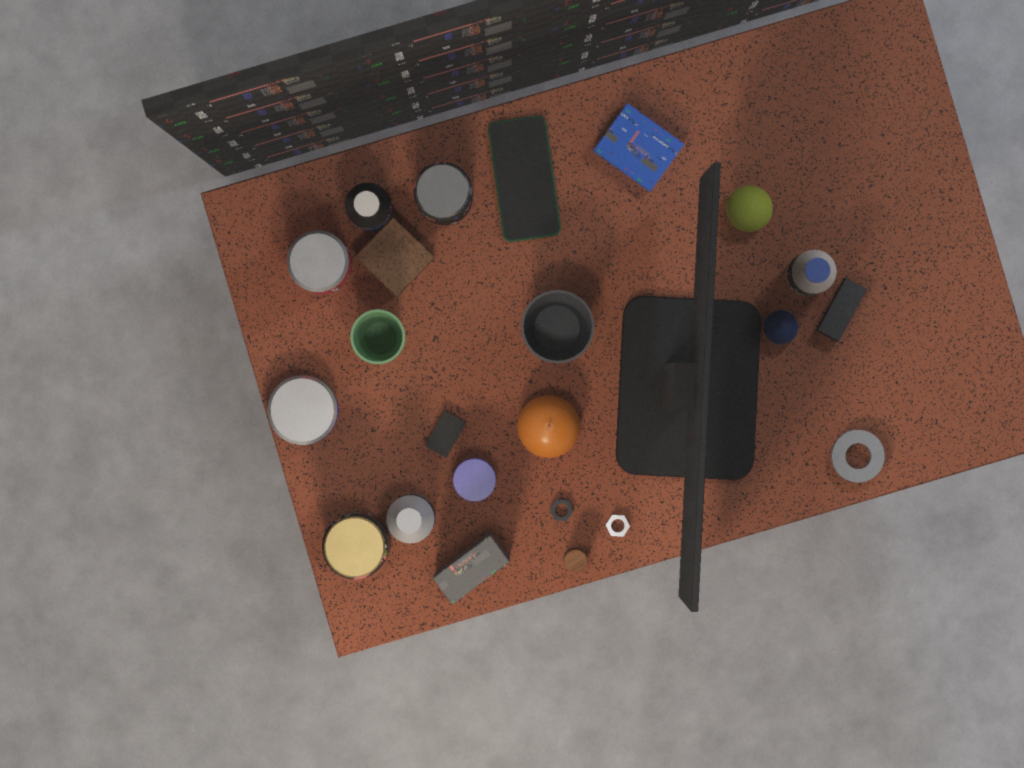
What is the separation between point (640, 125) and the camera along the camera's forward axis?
14.568 ft

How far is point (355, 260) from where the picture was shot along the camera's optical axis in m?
4.468

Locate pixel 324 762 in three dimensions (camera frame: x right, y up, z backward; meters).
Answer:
(-0.270, -0.544, -5.235)

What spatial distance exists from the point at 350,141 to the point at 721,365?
0.977m

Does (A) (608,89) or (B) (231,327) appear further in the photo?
(B) (231,327)

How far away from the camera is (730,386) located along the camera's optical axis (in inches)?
175.48

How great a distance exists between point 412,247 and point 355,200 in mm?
116

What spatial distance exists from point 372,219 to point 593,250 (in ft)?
0.938

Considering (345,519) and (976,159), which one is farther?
(976,159)

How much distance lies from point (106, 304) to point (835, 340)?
4.123 ft

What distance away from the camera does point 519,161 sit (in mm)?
4460

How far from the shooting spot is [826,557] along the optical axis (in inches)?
206.12

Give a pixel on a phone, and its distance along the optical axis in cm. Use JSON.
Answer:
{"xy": [524, 178], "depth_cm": 446.0}

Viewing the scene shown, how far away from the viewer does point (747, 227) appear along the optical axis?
442.4cm

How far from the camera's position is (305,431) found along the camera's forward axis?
174.49 inches

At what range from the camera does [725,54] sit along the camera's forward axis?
446.8 cm

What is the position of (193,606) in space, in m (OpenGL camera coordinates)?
(-0.458, -0.320, -5.235)

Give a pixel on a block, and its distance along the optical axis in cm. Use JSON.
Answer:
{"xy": [445, 434], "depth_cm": 445.2}
